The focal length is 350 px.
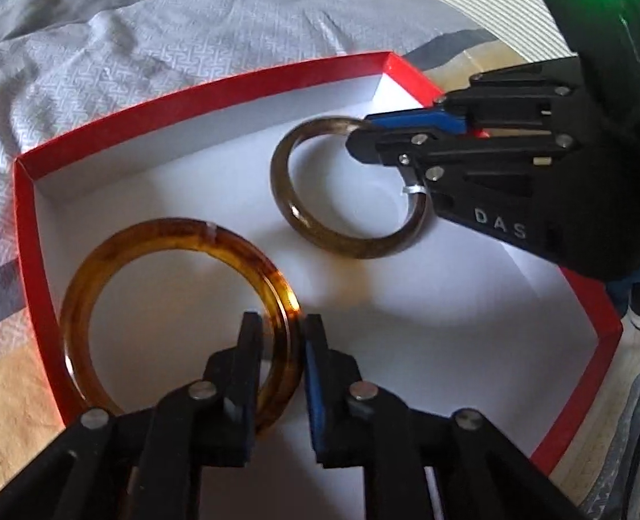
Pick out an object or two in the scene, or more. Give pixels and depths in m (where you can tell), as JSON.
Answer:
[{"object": "red-rimmed white box", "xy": [200, 100], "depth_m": 0.130}, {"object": "amber bangle", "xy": [171, 231]}, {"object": "darker brown bangle", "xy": [342, 248]}]

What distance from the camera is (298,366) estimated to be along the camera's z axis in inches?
4.39

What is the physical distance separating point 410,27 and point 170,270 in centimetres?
27.6

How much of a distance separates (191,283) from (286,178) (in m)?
0.059

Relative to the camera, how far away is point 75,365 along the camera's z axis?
0.082 meters

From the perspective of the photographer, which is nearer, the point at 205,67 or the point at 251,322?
the point at 251,322

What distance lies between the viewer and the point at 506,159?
4.15 inches

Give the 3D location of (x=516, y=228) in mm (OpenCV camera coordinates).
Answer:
(60, -8, 95)

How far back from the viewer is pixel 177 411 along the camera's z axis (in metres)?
0.069

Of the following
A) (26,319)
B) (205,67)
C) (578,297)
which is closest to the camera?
(26,319)

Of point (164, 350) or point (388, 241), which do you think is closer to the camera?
point (164, 350)

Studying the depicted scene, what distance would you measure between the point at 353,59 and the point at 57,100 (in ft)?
0.547

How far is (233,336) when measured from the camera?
0.391 ft

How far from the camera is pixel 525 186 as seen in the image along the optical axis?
9.6cm

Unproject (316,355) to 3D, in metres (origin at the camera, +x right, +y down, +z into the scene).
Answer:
(-0.001, 0.027, 0.097)

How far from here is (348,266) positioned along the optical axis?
0.145 metres

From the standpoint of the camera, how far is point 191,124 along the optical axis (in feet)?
0.447

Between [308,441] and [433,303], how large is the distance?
0.078 metres
